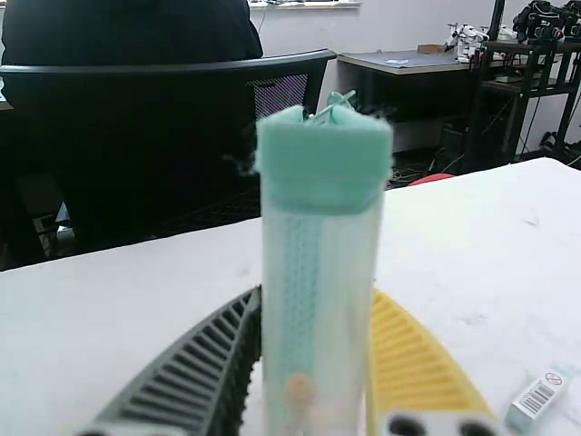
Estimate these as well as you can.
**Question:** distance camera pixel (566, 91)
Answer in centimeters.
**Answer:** 208 cm

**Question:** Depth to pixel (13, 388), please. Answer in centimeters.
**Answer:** 32 cm

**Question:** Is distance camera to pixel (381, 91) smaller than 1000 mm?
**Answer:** No

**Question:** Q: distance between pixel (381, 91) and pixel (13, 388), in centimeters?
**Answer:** 254 cm

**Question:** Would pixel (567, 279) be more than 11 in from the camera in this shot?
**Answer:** Yes

